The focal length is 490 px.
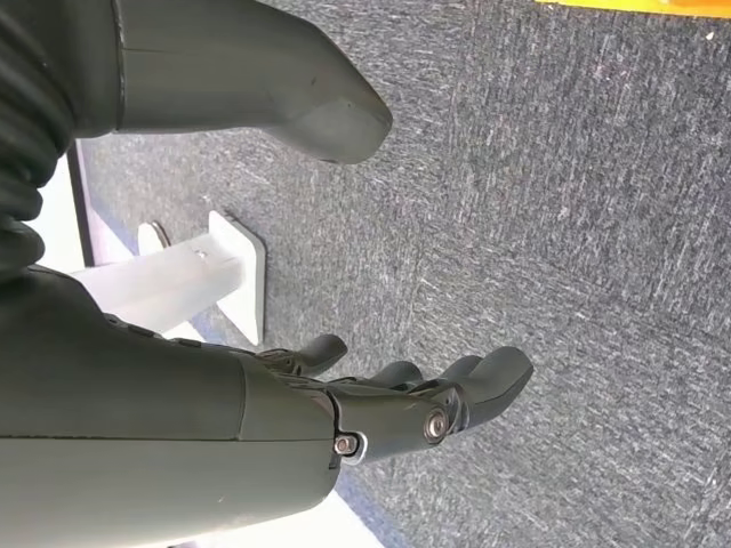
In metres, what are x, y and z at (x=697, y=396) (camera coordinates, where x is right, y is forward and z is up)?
(0.374, 0.529, -0.138)

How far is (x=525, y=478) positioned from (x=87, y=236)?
2886 millimetres

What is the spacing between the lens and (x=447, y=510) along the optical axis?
3.009 feet

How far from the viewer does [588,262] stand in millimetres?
597

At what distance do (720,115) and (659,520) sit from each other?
48.6 centimetres

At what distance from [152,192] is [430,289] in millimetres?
1480

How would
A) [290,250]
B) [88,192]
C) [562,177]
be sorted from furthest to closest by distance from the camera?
[88,192], [290,250], [562,177]

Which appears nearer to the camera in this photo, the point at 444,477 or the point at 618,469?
the point at 618,469

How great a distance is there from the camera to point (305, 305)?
117.8 cm

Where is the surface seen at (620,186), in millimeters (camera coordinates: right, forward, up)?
(293, 548, 100)

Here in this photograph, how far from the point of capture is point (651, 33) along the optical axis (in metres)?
0.490

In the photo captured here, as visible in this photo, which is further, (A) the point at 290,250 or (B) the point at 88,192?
(B) the point at 88,192

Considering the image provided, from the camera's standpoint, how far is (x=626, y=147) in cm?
53.3

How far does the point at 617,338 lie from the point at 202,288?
0.987 meters

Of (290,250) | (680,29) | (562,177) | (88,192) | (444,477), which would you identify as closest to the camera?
(680,29)

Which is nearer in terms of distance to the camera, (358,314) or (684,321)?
(684,321)

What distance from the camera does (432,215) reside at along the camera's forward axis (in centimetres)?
79.3

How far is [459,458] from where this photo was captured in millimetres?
861

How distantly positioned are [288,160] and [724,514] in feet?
3.189

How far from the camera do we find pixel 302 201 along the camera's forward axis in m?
1.094

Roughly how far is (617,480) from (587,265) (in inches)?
11.47

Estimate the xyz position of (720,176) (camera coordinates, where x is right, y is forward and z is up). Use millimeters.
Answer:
(354, 469, 98)

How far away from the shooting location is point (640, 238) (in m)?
0.543
